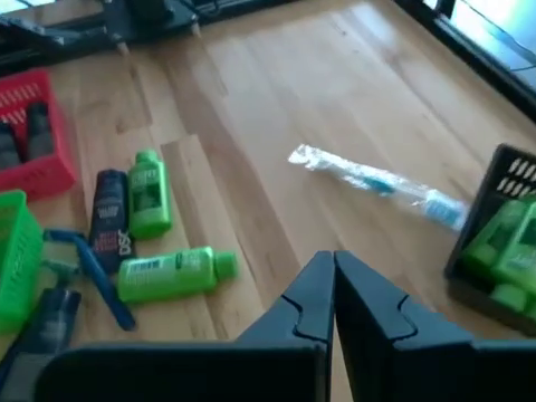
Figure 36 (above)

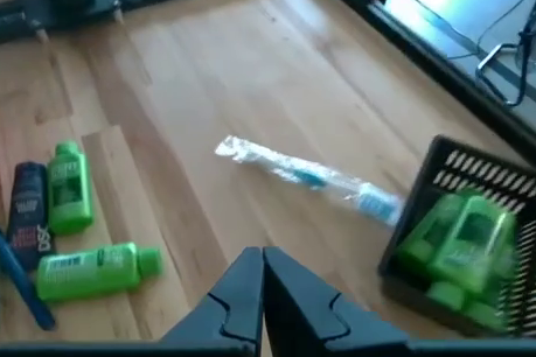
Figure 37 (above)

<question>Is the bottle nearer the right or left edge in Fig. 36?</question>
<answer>Left.</answer>
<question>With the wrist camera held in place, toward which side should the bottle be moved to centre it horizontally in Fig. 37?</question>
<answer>Right.</answer>
